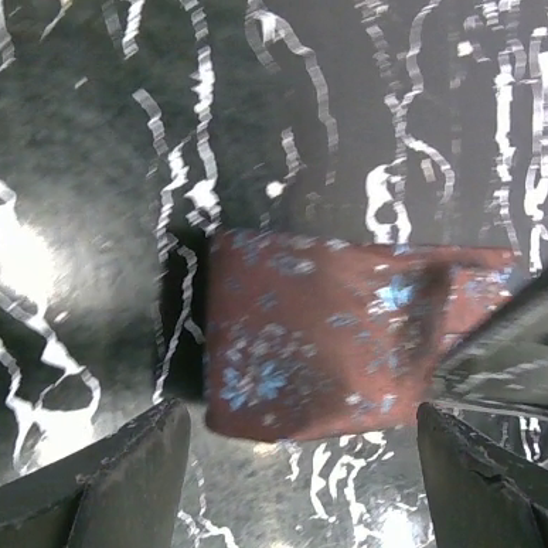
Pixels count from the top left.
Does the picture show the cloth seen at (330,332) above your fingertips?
yes
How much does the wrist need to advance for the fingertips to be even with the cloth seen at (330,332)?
1.1 in
